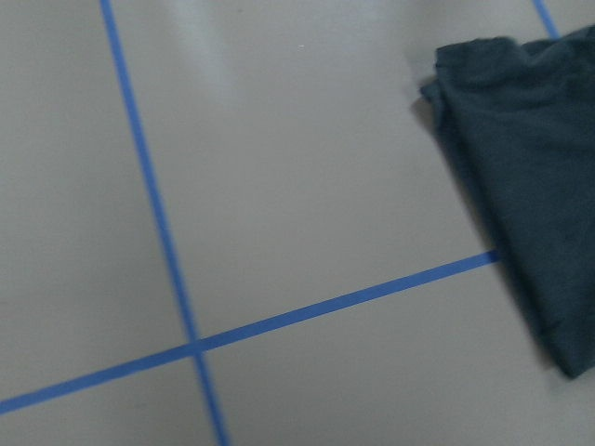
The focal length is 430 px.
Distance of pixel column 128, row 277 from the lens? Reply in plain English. 37.9 centimeters.
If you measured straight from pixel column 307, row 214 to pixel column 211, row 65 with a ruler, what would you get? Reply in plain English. Around 17.1 centimeters.
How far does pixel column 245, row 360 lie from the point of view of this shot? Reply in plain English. 35.9 centimeters or so.
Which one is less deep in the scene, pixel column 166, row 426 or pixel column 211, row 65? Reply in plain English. Should be pixel column 166, row 426.
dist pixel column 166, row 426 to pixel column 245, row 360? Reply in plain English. It comes to 8.3 centimeters.
